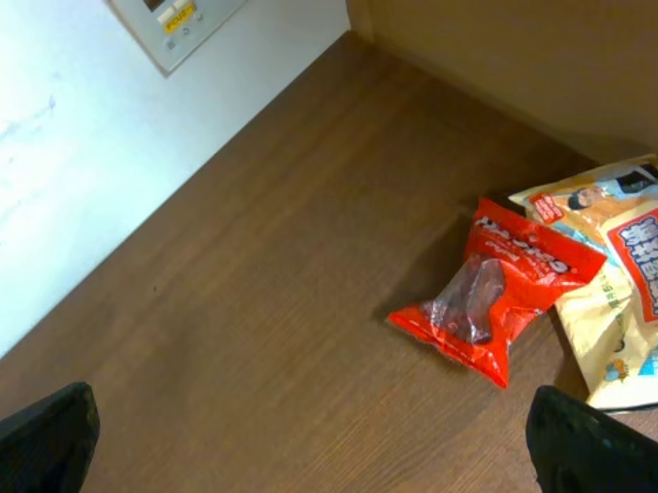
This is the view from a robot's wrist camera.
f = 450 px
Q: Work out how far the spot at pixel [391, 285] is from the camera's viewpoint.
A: 44.2 centimetres.
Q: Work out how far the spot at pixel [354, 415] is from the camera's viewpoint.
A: 40.1 centimetres.
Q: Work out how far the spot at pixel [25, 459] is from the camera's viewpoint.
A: 7.0 centimetres.
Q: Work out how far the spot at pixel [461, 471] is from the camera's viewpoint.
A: 36.5 centimetres.
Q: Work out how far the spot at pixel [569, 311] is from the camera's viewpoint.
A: 37.9 centimetres.
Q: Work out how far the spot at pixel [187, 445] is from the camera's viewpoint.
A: 42.5 centimetres.
